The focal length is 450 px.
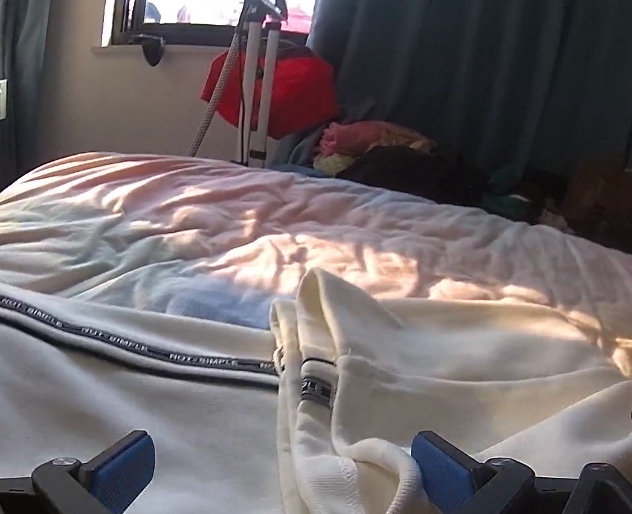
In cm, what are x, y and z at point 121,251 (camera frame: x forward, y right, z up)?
(40.3, -18.4, 0.9)

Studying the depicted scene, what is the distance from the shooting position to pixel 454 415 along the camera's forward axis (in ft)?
0.768

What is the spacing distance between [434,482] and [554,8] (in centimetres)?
191.4

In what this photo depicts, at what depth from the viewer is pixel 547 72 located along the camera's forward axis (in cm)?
149.9

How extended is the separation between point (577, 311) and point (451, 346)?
0.293 m

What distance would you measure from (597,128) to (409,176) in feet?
3.568

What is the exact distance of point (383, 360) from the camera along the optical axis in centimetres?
25.5

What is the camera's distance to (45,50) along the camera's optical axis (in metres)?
1.470

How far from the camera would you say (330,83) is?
4.349ft

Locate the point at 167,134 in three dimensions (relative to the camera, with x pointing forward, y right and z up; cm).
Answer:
(165.1, -56.5, 49.3)

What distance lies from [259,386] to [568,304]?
43.1cm

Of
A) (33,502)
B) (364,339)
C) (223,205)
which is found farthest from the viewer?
(223,205)

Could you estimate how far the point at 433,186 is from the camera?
1235 millimetres

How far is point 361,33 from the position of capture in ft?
4.686

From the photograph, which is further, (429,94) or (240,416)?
(429,94)

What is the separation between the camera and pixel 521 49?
4.912ft

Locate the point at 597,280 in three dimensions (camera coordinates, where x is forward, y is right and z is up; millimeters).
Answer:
(585, 426, -19)

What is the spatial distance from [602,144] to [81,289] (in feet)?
6.629

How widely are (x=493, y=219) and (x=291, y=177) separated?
1.134 feet

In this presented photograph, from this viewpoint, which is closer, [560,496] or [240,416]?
[560,496]

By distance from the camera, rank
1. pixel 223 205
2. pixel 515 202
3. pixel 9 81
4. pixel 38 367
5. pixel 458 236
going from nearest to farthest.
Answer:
pixel 38 367 → pixel 223 205 → pixel 458 236 → pixel 515 202 → pixel 9 81

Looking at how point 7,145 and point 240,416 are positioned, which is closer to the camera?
point 240,416

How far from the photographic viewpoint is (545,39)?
1.460m
